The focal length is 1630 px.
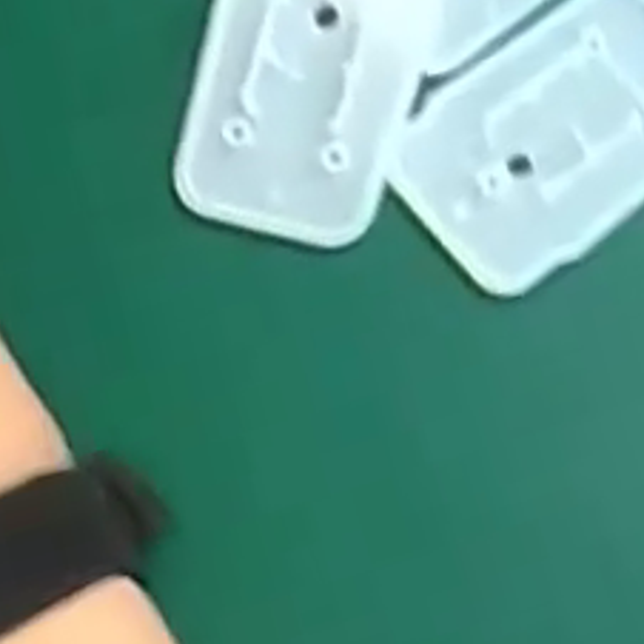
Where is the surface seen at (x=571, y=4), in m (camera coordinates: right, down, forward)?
(0.052, -0.066, 0.339)

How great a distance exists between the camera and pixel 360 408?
0.330 metres

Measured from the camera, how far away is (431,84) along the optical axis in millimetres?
337

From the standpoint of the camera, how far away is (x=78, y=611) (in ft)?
0.867

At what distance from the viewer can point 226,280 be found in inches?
13.22

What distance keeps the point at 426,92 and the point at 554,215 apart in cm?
3.7

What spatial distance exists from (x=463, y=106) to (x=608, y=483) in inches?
3.24

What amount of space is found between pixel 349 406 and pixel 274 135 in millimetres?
57

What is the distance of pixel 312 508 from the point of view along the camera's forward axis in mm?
330

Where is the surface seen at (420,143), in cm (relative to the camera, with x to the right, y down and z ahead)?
(2.0, -3.6, 33.5)

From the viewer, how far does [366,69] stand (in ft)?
1.095

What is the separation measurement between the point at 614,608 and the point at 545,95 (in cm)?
10.5

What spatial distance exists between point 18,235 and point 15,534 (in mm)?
93

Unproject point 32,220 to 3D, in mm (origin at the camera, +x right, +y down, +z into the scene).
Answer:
(-60, -21, 341)

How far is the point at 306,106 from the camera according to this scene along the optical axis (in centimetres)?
33.5

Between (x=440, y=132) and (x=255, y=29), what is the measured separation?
4.3 centimetres

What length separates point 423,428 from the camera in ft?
1.074

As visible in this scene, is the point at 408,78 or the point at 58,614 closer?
the point at 58,614

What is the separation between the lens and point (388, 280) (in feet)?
1.084
